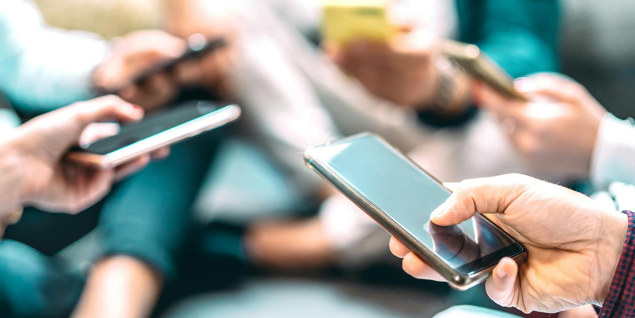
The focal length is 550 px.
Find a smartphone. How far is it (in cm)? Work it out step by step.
Pixel: (411, 207)
Edges: (316, 146), (493, 266)
Size in the image = √((493 - 316)² + (266 - 146)²) = 214 px
True size ≈ 13.5 cm
Distance = focal length × true size / size in the image = 550 × 13.5 / 214 = 34.7 cm
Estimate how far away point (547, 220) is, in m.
0.325
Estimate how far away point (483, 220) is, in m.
0.350
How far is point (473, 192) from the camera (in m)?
0.329
